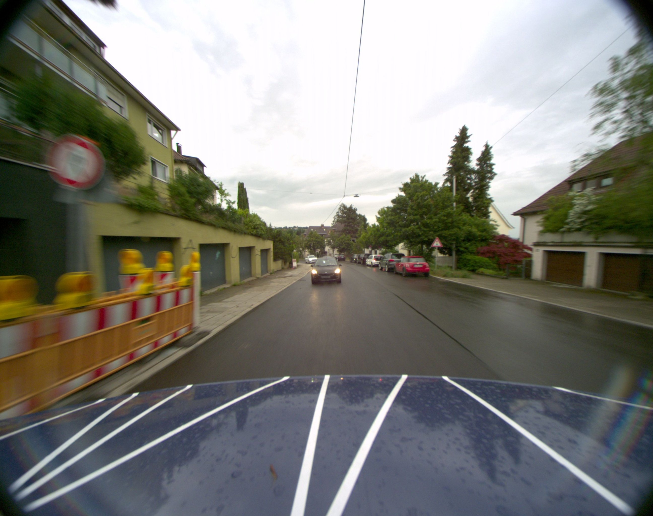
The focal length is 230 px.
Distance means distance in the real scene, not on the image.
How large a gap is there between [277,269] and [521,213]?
24647mm

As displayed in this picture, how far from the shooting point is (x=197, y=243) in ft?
29.5

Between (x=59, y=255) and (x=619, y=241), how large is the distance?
1928 centimetres

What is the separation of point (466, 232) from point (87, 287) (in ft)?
74.4

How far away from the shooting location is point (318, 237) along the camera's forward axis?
6799 centimetres

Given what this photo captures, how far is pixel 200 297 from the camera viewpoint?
8971mm

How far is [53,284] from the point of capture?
13.4ft

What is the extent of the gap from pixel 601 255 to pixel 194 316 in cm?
1740

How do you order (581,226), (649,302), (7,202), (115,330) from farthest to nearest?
(581,226) > (649,302) > (7,202) > (115,330)

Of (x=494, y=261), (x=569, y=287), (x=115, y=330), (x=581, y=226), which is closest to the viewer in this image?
(x=115, y=330)

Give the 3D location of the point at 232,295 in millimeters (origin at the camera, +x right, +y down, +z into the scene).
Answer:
(-4031, 1489, 9692)

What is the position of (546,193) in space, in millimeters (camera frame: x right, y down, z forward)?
(20884, -6454, 21941)

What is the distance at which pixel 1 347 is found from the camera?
6.26 ft

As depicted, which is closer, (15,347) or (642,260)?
(15,347)

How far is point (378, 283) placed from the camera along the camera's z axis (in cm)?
1276

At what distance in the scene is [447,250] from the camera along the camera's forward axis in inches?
935

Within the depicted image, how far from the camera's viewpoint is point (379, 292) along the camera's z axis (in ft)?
32.2

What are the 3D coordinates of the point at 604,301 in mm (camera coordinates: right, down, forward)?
(9882, 1473, 8181)

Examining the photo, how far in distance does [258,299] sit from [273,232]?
48.4ft

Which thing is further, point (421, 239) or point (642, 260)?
point (421, 239)

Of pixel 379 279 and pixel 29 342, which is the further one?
pixel 379 279

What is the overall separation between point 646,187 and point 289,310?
1157 centimetres

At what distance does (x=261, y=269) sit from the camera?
665 inches
